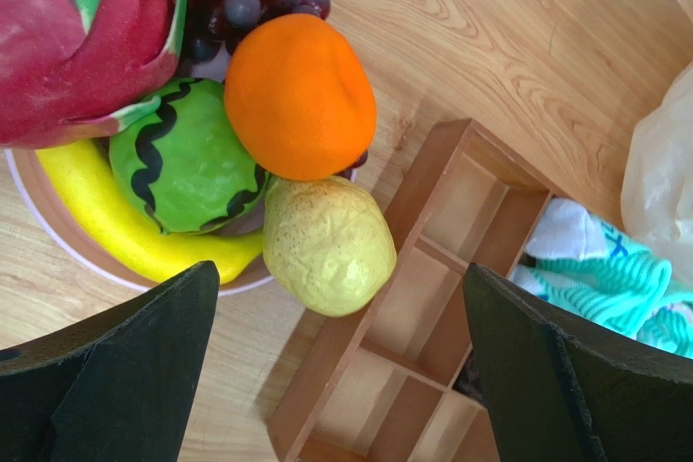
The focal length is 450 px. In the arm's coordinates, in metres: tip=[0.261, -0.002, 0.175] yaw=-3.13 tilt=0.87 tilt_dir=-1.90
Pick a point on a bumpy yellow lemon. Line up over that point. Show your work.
Bumpy yellow lemon: pixel (329, 244)
Spot straight below the gripper: (280, 243)
Offset right in the image: about 0.021 m
Offset up in the image: about 0.000 m
Image right, in the arm's axes = (cos(yaw), sin(yaw)) = (cos(-3.13), sin(-3.13)) = (-1.000, -0.012)
Image up, in the arm's axes = (-sin(yaw), cos(yaw)) = (0.012, -1.000)
Move = offset right * image right + offset up * image up = 0.021 * (-1.000, -0.012) + 0.000 * (0.012, -1.000) = (-0.021, 0.000) m
Target = tip + move = (0.261, -0.002) + (-0.021, 0.000) = (0.240, -0.002) m
Length of the move = sqrt((-0.021)^2 + 0.000^2) = 0.021 m
Lined up before moving (within 0.02 m)? 0.021 >= 0.02, so no
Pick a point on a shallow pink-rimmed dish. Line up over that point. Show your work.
Shallow pink-rimmed dish: pixel (35, 198)
Spot straight below the gripper: (280, 243)
Offset right in the image: about -0.119 m
Offset up in the image: about 0.021 m
Image right, in the arm's axes = (cos(yaw), sin(yaw)) = (cos(-3.13), sin(-3.13)) = (-1.000, -0.012)
Image up, in the arm's axes = (-sin(yaw), cos(yaw)) = (0.012, -1.000)
Move = offset right * image right + offset up * image up = -0.119 * (-1.000, -0.012) + 0.021 * (0.012, -1.000) = (0.119, -0.020) m
Target = tip + move = (0.261, -0.002) + (0.119, -0.020) = (0.380, -0.022) m
Length of the move = sqrt(0.119^2 + (-0.020)^2) = 0.121 m
Lined up before moving (within 0.02 m)? 0.121 >= 0.02, so no
